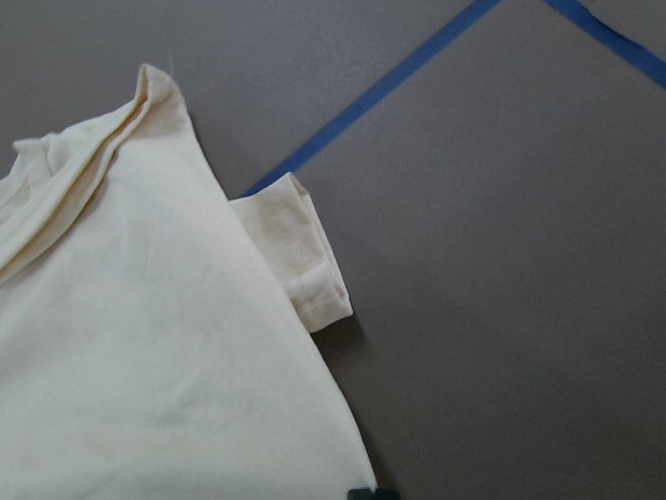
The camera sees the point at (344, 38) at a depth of 27.5 centimeters.
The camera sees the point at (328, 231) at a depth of 24.6 centimeters.
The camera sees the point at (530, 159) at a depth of 22.7 centimeters.
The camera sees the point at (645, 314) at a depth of 19.7 centimeters.
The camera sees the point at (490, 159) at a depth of 23.3 centimeters.
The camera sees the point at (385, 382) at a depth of 21.8 centimeters.
